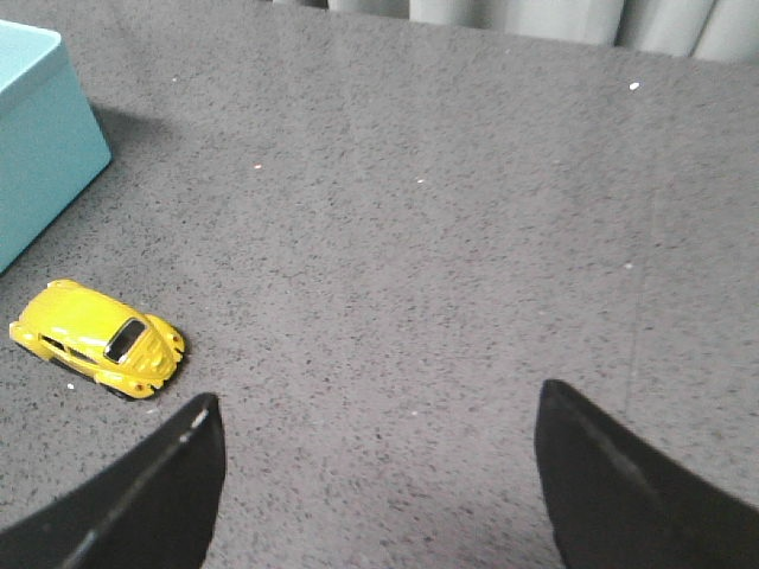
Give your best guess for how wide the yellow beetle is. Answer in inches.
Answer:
1.8
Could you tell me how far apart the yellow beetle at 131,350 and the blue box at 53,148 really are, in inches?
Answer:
6.7
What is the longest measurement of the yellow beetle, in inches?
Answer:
3.8
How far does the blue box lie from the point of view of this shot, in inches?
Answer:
15.7
